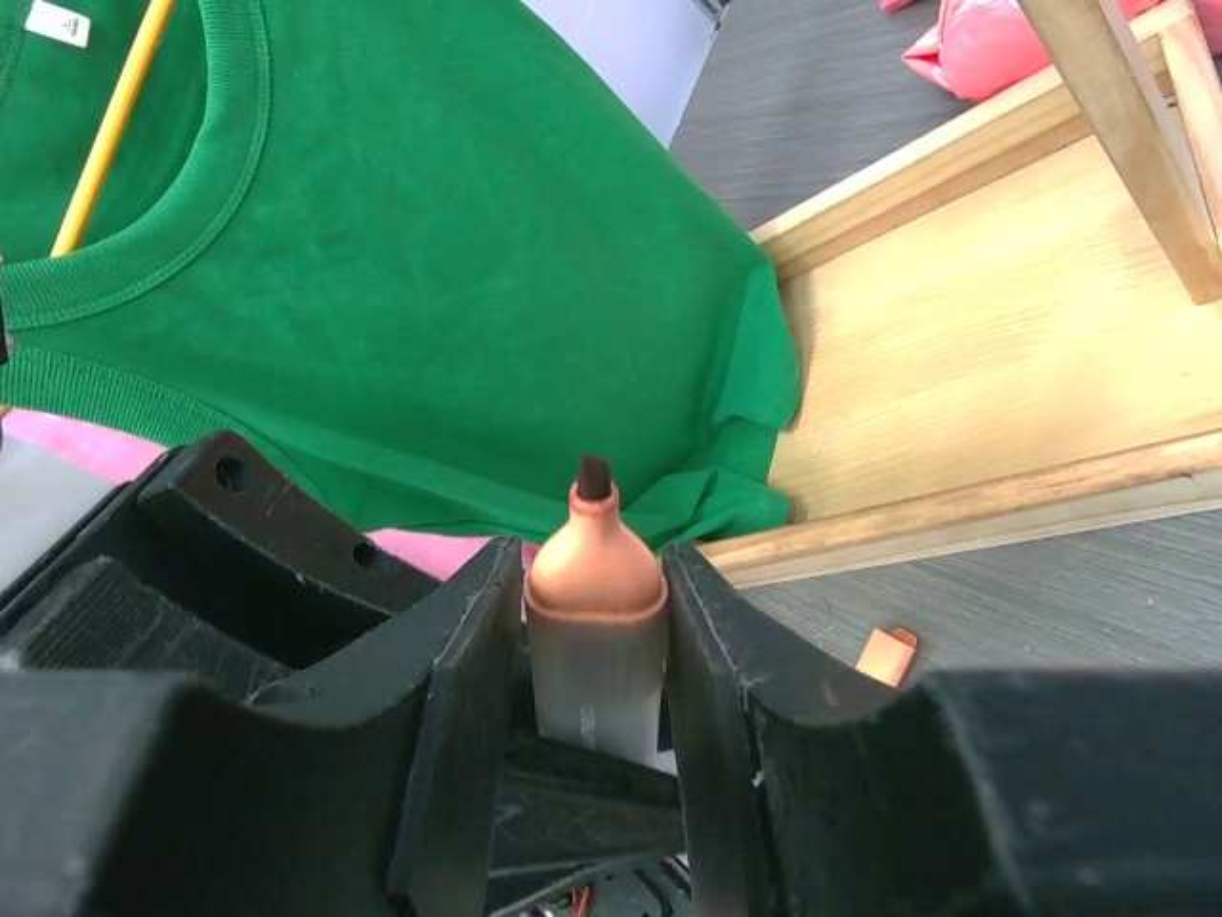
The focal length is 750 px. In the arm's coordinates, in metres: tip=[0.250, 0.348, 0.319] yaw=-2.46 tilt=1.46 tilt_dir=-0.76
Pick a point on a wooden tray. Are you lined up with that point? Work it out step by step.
Wooden tray: pixel (1012, 348)
Going straight down, the gripper lands at: (1093, 742)
Gap right in the image: about 0.022 m, after correcting for the viewing angle (in raw pixels, the point is left of the landing spot)
Gap up in the image: about 0.201 m
Image right, in the arm's axes = (cos(yaw), sin(yaw)) = (cos(-2.46), sin(-2.46)) = (-0.777, -0.630)
Image up, in the arm's axes = (-sin(yaw), cos(yaw)) = (0.630, -0.777)
Move = gap right * image right + gap up * image up = 0.022 * (-0.777, -0.630) + 0.201 * (0.630, -0.777) = (0.110, -0.170) m
Target = tip + move = (0.250, 0.348) + (0.110, -0.170) = (0.360, 0.178) m
Distance to move = sqrt(0.110^2 + (-0.170)^2) = 0.202 m
Lined up (within 0.02 m)? 0.202 >= 0.02, so no
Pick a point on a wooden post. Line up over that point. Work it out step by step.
Wooden post: pixel (1089, 39)
Going straight down, the gripper lands at: (1093, 742)
Gap right in the image: about 0.109 m
Gap up in the image: about 0.169 m
Image right, in the arm's axes = (cos(yaw), sin(yaw)) = (cos(-2.46), sin(-2.46)) = (-0.777, -0.630)
Image up, in the arm's axes = (-sin(yaw), cos(yaw)) = (0.630, -0.777)
Move = gap right * image right + gap up * image up = 0.109 * (-0.777, -0.630) + 0.169 * (0.630, -0.777) = (0.022, -0.200) m
Target = tip + move = (0.250, 0.348) + (0.022, -0.200) = (0.272, 0.148) m
Distance to move = sqrt(0.022^2 + (-0.200)^2) = 0.201 m
Lined up already (within 0.02 m)? 0.201 >= 0.02, so no
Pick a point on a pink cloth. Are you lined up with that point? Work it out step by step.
Pink cloth: pixel (117, 457)
Going straight down, the gripper lands at: (1093, 742)
Gap right in the image: about -0.333 m
Gap up in the image: about 0.149 m
Image right, in the arm's axes = (cos(yaw), sin(yaw)) = (cos(-2.46), sin(-2.46)) = (-0.777, -0.630)
Image up, in the arm's axes = (-sin(yaw), cos(yaw)) = (0.630, -0.777)
Move = gap right * image right + gap up * image up = -0.333 * (-0.777, -0.630) + 0.149 * (0.630, -0.777) = (0.353, 0.094) m
Target = tip + move = (0.250, 0.348) + (0.353, 0.094) = (0.603, 0.442) m
Distance to move = sqrt(0.353^2 + 0.094^2) = 0.365 m
Lined up (within 0.02 m)? 0.365 >= 0.02, so no
